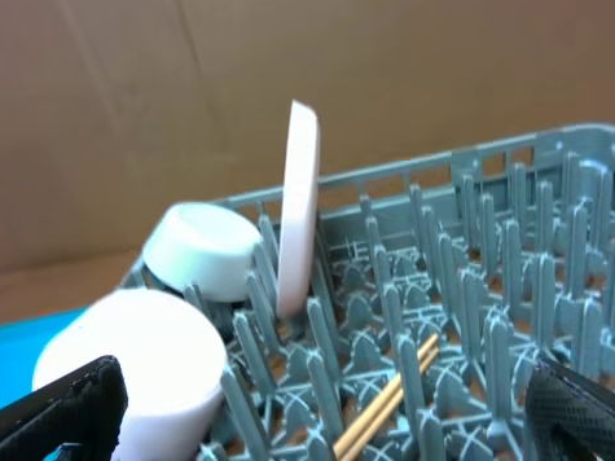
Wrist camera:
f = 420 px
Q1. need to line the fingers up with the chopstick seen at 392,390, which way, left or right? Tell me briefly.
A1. The chopstick seen at 392,390 lies to the gripper's right.

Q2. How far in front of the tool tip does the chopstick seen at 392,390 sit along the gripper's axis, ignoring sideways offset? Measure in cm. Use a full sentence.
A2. Looking down the gripper's axis, the fingertips are behind the chopstick seen at 392,390 by 14.0 cm.

